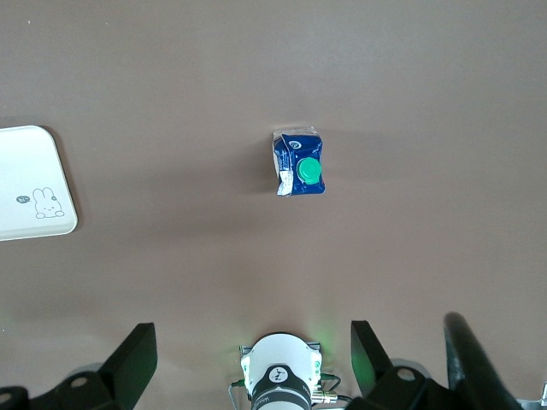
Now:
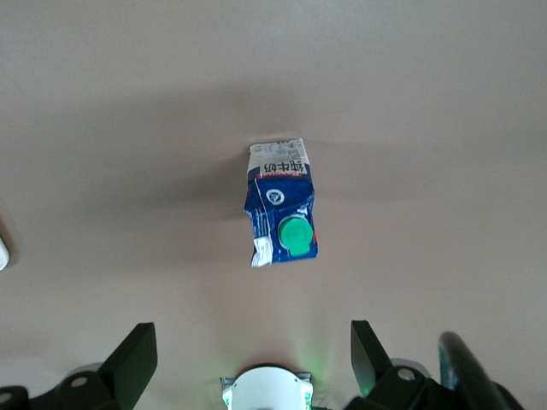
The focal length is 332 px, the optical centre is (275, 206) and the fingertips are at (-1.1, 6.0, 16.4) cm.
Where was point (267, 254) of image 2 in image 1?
[288, 183]
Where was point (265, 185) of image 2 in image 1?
[288, 138]
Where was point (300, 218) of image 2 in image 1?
[312, 157]
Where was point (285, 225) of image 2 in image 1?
[302, 161]
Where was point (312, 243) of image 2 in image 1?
[320, 178]
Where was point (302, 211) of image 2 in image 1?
[314, 154]
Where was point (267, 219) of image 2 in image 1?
[290, 157]
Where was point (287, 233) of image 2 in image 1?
[303, 167]
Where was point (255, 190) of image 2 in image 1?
[281, 141]
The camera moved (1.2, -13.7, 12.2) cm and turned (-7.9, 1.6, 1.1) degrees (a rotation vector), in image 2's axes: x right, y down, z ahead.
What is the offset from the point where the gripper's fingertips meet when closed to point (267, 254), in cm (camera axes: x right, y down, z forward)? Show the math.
Match in image 1: (288, 183)
Lens distortion: small
Corrected for the turn = (288, 183) rotated by (7.9, -1.6, -1.1) degrees = (278, 136)
Disparity in y = 136 - 254 = -118 px
Pixels from centre = 136 - 206 = -70 px
Depth = (focal length * move down - pixels from centre * move ahead) / disparity = (332 * (-13.7) - (-70) * 12.2) / (-118) = (-4548.4 - (-854)) / (-118) = -3694.4 / (-118) = 31.3 cm
Right of the camera = (x - centre x) * depth / focal length = (267 - 275) * 31.3 / 332 = -0.8 cm
Down from the camera = (y - centre y) * depth / focal length = (254 - 206) * 31.3 / 332 = 4.5 cm
Offset = (right, down, depth) - fingertips = (-0.8, 4.5, 31.3) - (-1.1, 6.0, 16.4) = (0.3, -1.5, 14.9) cm
Is that point where the fingertips would close? no
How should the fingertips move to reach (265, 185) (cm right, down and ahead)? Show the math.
Match in image 1: (288, 138)
Lens distortion: small
Corrected for the turn = (288, 138) rotated by (7.9, -1.6, -1.1) degrees = (277, 88)
Disparity in y = 88 - 185 = -97 px
Pixels from centre = 88 - 206 = -118 px
Depth = (focal length * move down - pixels from centre * move ahead) / disparity = (332 * (-13.7) - (-118) * 12.2) / (-97) = (-4548.4 - (-1439.6)) / (-97) = -3108.8 / (-97) = 32.0 cm
Right of the camera = (x - centre x) * depth / focal length = (265 - 275) * 32.0 / 332 = -1.0 cm
Down from the camera = (y - centre y) * depth / focal length = (185 - 206) * 32.0 / 332 = -2.0 cm
Offset = (right, down, depth) - fingertips = (-1.0, -2.0, 32.0) - (-1.1, 6.0, 16.4) = (0.1, -8.0, 15.6) cm
Is that point where the fingertips would close? no
